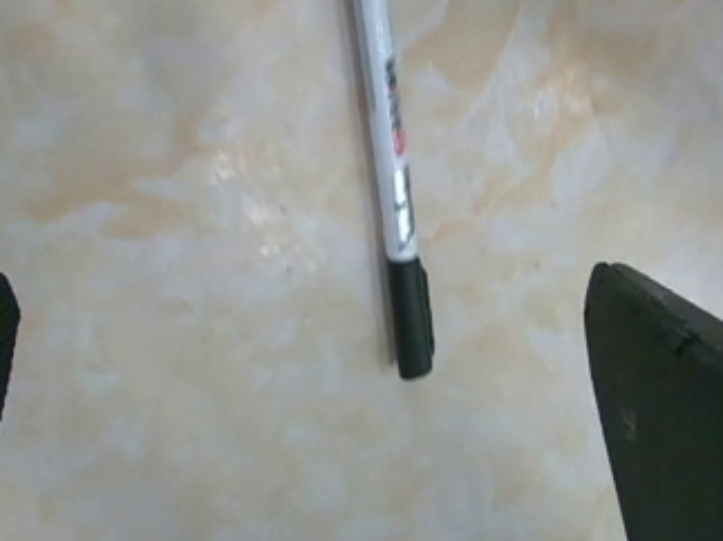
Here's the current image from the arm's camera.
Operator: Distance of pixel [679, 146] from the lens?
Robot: 34.2 cm
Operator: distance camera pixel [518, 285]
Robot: 33.7 cm
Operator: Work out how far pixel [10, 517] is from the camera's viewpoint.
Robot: 30.3 cm
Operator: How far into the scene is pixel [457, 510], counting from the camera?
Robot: 35.6 cm
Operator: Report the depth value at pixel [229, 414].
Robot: 31.7 cm
